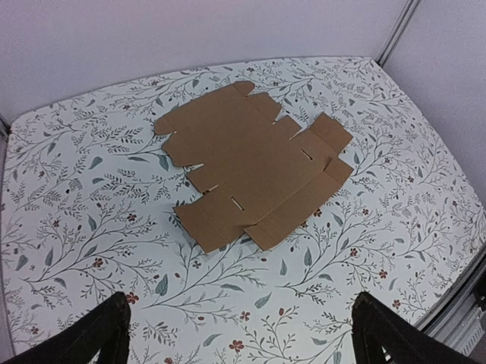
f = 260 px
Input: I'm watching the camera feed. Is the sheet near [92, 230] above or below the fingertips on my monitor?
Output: above
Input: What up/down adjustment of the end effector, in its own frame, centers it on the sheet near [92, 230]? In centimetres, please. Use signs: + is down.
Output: 14.1
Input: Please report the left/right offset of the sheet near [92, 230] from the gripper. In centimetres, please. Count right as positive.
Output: -23.8
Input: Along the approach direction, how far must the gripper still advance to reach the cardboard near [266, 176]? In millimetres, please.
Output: 353
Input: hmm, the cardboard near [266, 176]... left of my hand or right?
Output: right
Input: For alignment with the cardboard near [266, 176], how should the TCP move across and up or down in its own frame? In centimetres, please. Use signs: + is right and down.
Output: 4.3, 10.1
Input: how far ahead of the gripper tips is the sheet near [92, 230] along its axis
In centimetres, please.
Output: 23.0
